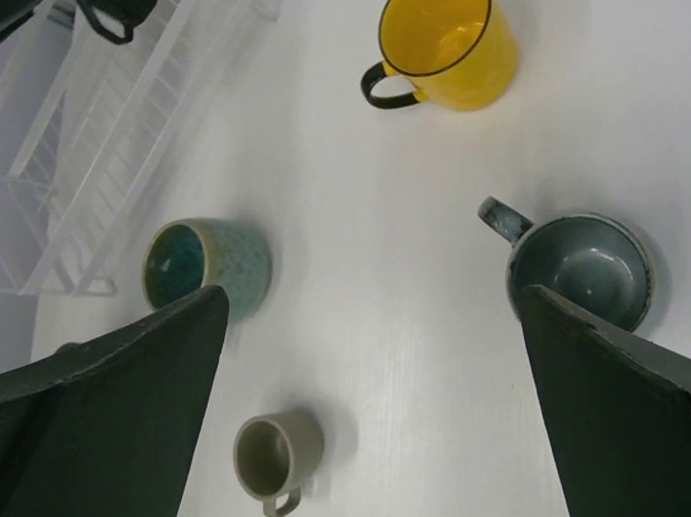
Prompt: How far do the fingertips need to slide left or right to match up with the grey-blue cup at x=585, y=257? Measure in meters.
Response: 0.143 m to the right

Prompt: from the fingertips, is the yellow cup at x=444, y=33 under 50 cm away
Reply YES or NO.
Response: YES

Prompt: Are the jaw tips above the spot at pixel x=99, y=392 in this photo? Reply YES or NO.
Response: YES

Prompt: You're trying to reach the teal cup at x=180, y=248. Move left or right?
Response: Left

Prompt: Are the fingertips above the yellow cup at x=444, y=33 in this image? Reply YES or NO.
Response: NO

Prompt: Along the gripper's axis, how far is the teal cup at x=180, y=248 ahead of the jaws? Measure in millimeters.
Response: ~224 mm

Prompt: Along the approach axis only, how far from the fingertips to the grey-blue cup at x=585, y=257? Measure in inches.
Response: ~4.8 in

